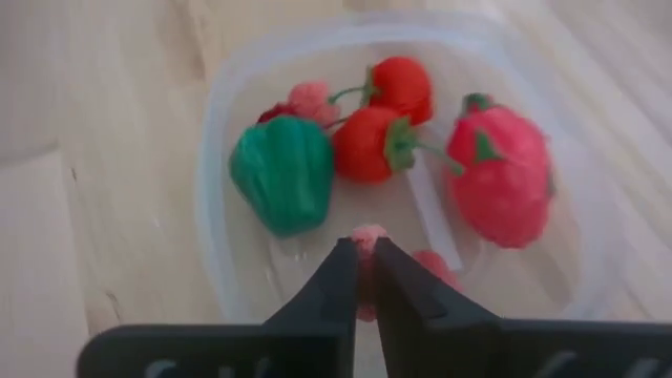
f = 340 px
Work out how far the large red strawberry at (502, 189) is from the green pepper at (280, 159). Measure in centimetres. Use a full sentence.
The large red strawberry at (502, 189) and the green pepper at (280, 159) sit about 9.7 cm from each other.
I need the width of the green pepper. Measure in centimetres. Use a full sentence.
To fit around the green pepper, the fingers should spread 4.4 cm.
